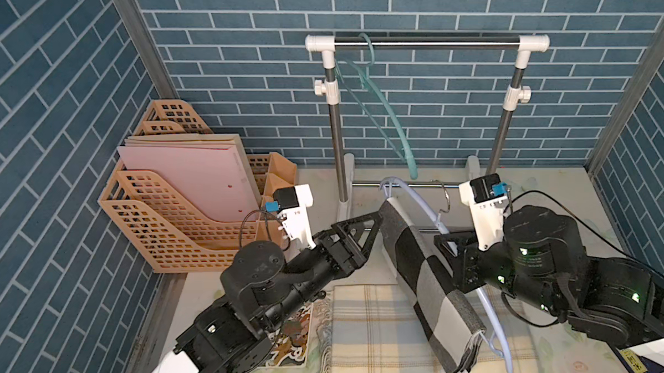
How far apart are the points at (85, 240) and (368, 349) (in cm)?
59.2
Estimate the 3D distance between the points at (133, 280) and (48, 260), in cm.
25.1
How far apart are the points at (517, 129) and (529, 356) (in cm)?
61.7
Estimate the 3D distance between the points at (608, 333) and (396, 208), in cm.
42.6
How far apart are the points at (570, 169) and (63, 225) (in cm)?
126.7
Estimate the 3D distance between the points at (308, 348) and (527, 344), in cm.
47.1
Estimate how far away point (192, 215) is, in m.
0.973
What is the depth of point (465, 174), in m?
1.200
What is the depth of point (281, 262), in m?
0.450
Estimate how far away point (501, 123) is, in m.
0.876
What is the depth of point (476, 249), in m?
0.514
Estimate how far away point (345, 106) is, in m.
0.871
